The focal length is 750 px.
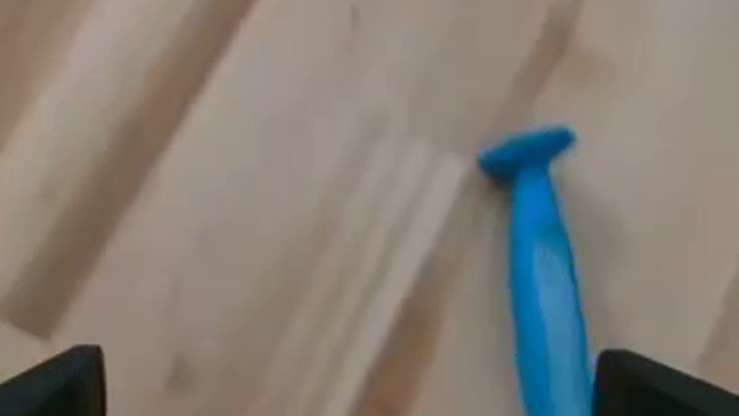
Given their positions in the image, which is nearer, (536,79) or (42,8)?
(42,8)

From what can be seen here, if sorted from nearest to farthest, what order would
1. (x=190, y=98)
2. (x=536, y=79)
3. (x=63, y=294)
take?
(x=63, y=294)
(x=190, y=98)
(x=536, y=79)

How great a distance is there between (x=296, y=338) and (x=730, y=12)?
20.5cm

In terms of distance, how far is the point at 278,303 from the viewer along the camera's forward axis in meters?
0.23

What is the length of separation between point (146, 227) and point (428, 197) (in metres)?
0.09

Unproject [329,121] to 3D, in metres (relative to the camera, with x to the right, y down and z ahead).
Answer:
(-0.014, -0.029, 0.254)

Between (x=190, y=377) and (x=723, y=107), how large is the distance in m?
0.21

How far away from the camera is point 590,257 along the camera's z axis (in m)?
0.26

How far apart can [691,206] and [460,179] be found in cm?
8.4

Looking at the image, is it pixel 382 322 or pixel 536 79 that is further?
pixel 536 79

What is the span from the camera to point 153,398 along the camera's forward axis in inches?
8.65

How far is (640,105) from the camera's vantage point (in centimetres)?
28.0

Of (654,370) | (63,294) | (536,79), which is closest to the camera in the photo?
(654,370)

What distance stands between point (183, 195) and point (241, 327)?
46 mm

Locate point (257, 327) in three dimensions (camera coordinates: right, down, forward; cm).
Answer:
(-3.6, 3.7, 23.2)

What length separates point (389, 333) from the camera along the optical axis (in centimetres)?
24.0

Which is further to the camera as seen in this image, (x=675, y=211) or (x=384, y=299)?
(x=675, y=211)

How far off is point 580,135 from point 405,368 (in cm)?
10.4

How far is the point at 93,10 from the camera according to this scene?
0.811 ft

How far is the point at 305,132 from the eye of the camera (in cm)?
25.1

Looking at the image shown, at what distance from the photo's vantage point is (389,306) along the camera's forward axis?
0.24 metres

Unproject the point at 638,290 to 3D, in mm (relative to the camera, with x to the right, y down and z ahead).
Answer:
(90, 28, 261)

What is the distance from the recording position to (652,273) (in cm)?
26.3
